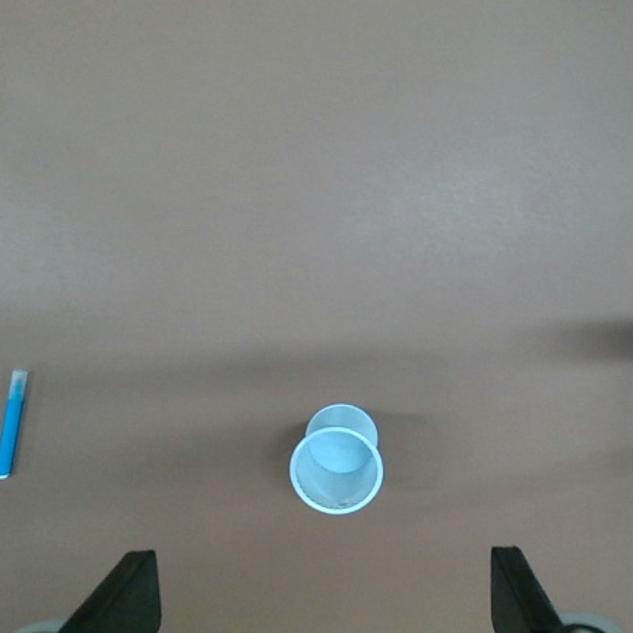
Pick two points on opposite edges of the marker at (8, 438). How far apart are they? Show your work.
True span: about 13.3 cm
Edges: (1, 479), (21, 370)
Apparent span = sqrt((21 - 1)^2 + (479 - 370)^2) = 111 px
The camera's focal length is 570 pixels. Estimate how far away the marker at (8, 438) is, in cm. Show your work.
Distance = focal length * true span / apparent span = 570 * 13.3 / 111 = 68.3 cm
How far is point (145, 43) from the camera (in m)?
0.59
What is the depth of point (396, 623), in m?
0.68
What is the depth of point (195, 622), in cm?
69.1
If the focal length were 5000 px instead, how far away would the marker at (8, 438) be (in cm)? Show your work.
Distance = focal length * true span / apparent span = 5000 * 13.3 / 111 = 599.1 cm
